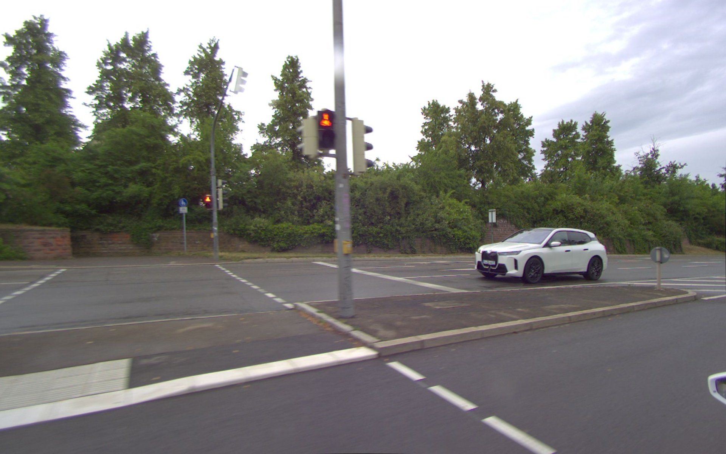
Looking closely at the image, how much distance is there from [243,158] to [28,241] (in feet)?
36.6

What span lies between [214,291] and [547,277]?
9776 millimetres

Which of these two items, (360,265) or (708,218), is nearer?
(360,265)

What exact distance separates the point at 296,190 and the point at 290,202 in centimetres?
92

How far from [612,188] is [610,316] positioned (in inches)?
1311

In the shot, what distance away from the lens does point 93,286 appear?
28.3ft

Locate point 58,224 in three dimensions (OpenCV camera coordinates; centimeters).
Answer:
(-1356, -22, 1643)

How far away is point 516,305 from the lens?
657cm

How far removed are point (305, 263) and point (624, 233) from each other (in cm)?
2878

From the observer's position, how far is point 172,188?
20933mm

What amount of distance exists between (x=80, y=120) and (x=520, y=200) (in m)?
36.8

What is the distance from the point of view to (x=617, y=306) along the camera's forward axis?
7174 millimetres

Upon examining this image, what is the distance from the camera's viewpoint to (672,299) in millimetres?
8317

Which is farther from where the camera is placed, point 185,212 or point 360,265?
point 185,212

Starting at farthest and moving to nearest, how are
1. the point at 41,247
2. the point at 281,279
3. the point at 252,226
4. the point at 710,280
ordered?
1. the point at 252,226
2. the point at 41,247
3. the point at 710,280
4. the point at 281,279

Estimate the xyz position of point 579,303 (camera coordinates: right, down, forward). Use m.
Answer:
(3.98, 1.32, 6.92)

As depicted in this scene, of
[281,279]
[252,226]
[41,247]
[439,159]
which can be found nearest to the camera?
[281,279]

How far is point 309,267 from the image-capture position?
13474 mm

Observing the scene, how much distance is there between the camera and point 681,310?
23.6ft

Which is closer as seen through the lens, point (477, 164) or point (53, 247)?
point (53, 247)

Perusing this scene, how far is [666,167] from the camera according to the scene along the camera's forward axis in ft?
127

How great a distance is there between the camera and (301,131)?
574 centimetres

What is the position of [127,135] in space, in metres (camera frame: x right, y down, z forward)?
(-13.36, -5.07, 20.89)
